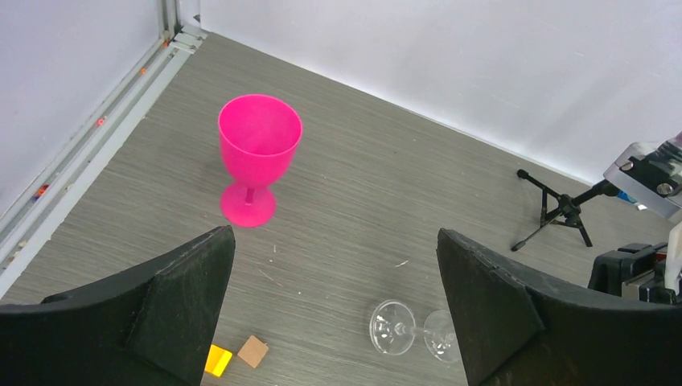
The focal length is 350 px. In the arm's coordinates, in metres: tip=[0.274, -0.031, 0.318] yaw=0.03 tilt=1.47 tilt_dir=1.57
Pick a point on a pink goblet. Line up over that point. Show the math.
Pink goblet: pixel (259, 121)
Spot straight below the gripper: (256, 350)
Error right in the picture ≈ -0.039 m
Error up in the picture ≈ 0.219 m
Picture right, in the arm's axes = (cos(yaw), sin(yaw)) = (cos(0.03), sin(0.03)) = (1.000, 0.030)
Picture up, in the arm's axes = (-sin(yaw), cos(yaw)) = (-0.030, 1.000)
Move = error right * picture right + error up * picture up = -0.039 * (1.000, 0.030) + 0.219 * (-0.030, 1.000) = (-0.046, 0.218) m
New position = tip + move = (0.274, -0.031) + (-0.046, 0.218) = (0.228, 0.187) m
Distance to move = sqrt((-0.046)^2 + 0.218^2) = 0.223 m
Already lined up (within 0.02 m)? 0.223 >= 0.02, so no
